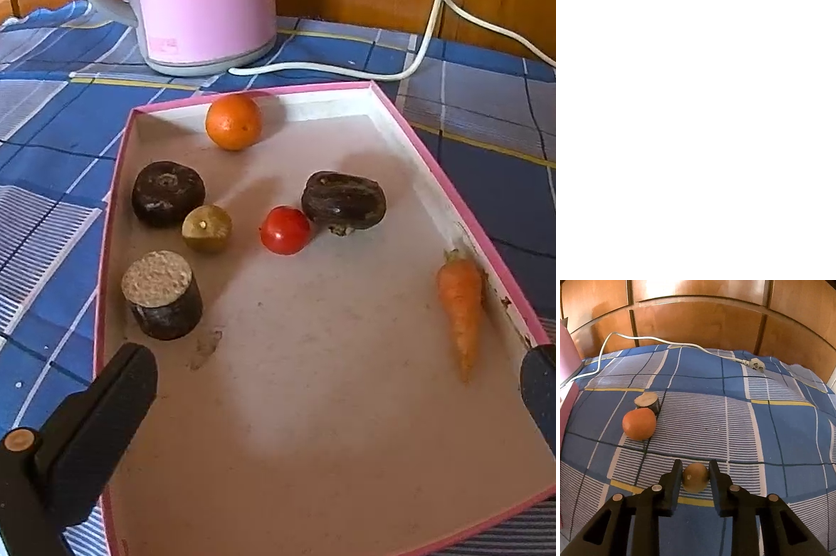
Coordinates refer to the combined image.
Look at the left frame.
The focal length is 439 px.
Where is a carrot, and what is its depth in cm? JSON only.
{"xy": [461, 305], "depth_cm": 20.3}
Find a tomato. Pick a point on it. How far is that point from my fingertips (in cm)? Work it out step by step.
Where the fingertips would meet: pixel (336, 331), depth ≈ 13.1 cm
Tomato: pixel (284, 228), depth ≈ 22.3 cm
Forward = object depth − fingertip depth = 22.3 − 13.1 = 9.2 cm
Right of the fingertips ≈ -2.7 cm
Down from the fingertips ≈ -2.9 cm
Straight-line distance = √(forward² + right² + down²) = √(9.2² + (-2.7)² + (-2.9)²) = 10.0 cm
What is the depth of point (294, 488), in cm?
14.9
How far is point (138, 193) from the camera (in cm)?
23.4
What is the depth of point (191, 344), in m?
0.192
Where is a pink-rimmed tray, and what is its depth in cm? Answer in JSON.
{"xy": [504, 290], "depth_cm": 20.0}
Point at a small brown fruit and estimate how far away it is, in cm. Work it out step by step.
Location: (206, 228)
Edge pixels: (206, 204), (206, 252)
Size in the image = 252 − 204 = 48 px
True size ≈ 2.5 cm
Distance = focal length × true size / size in the image = 439 × 2.5 / 48 = 22.9 cm
